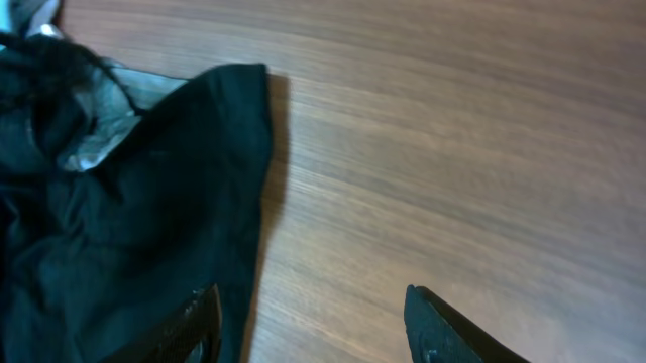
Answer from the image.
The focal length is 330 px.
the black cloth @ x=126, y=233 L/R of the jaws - Left
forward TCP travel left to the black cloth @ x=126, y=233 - 9.4 inches
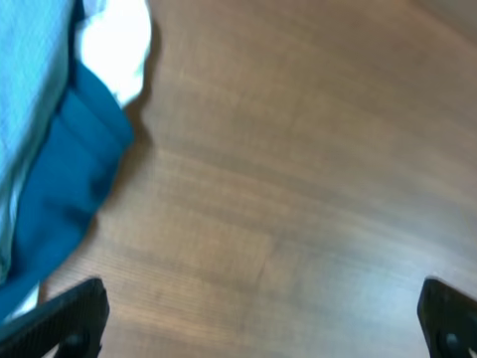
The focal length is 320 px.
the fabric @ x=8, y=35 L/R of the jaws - Left
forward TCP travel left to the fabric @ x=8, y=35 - 6.0 inches
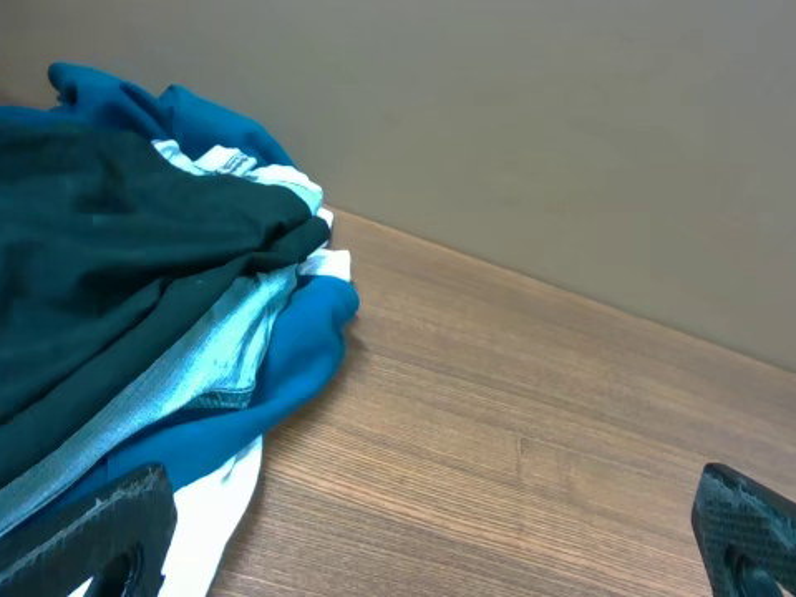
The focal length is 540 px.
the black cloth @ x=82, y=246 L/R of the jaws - Left
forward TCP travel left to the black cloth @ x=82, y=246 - 8.4 inches
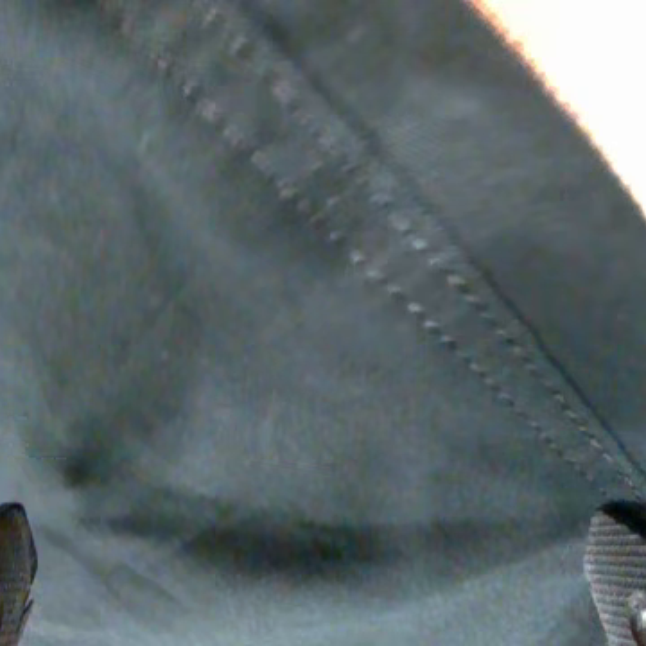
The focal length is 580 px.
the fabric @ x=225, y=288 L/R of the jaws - Left
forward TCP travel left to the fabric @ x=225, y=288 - 0.3 inches
